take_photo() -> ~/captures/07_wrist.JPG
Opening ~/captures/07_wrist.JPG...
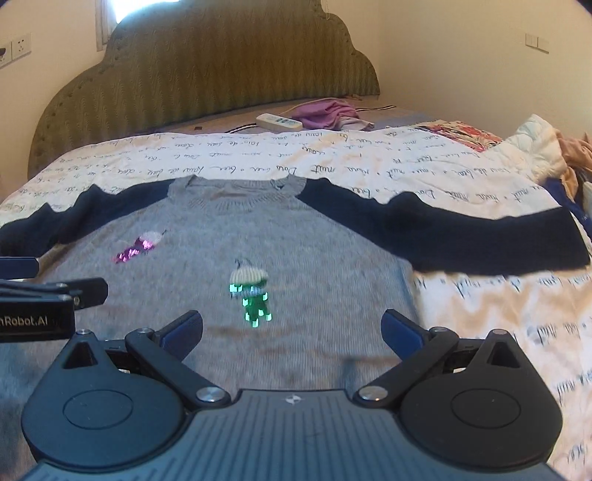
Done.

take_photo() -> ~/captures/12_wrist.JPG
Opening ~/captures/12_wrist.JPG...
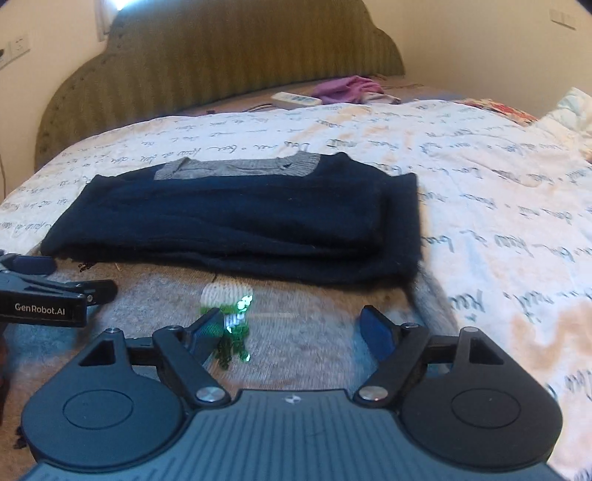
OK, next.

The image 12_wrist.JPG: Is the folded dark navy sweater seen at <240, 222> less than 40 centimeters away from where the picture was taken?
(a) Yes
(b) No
(a)
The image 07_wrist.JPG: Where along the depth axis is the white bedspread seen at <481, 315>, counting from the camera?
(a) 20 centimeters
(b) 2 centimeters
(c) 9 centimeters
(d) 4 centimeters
(a)
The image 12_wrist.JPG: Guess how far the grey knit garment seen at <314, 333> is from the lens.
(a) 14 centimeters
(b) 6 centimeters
(a)
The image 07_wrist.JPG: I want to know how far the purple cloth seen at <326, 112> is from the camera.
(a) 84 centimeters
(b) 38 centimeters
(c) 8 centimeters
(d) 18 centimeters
(a)
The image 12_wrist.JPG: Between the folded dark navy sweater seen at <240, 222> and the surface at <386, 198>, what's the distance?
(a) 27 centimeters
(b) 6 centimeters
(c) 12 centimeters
(c)
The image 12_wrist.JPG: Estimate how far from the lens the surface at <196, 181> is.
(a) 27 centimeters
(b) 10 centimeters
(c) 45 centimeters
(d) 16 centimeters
(a)
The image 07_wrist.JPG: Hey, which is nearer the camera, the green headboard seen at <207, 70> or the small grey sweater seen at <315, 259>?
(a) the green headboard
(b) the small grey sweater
(b)
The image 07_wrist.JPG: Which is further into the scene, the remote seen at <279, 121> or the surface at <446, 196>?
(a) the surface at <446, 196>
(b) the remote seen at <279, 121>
(b)
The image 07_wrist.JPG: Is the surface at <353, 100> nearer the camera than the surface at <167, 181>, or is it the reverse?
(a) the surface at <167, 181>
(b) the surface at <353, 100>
(a)
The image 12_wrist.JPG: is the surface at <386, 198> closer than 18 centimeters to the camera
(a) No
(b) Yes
(a)
